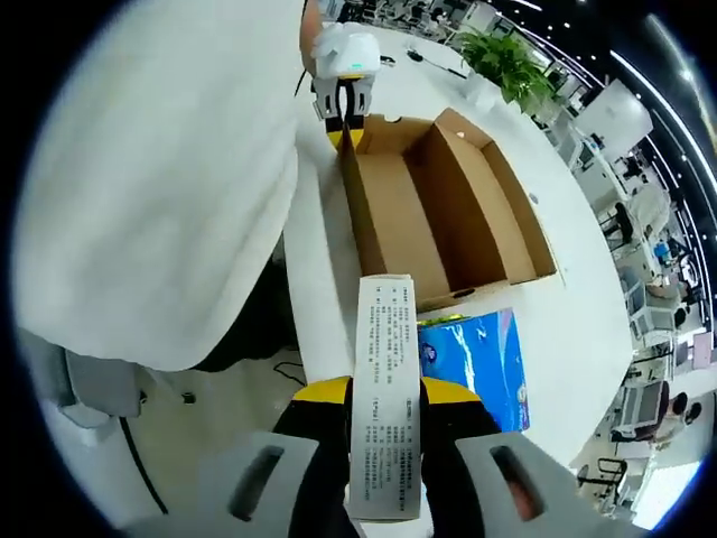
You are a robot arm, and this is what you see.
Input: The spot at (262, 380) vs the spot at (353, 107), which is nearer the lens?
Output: spot at (353, 107)
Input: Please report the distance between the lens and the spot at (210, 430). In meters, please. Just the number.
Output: 0.698
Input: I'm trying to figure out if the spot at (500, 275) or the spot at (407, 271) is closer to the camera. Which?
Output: spot at (500, 275)
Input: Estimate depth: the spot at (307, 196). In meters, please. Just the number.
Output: 0.325
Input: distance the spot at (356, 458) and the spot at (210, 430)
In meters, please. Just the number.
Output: 1.178
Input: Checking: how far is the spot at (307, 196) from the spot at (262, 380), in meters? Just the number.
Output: 0.888
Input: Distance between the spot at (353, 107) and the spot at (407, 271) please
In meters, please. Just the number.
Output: 0.245
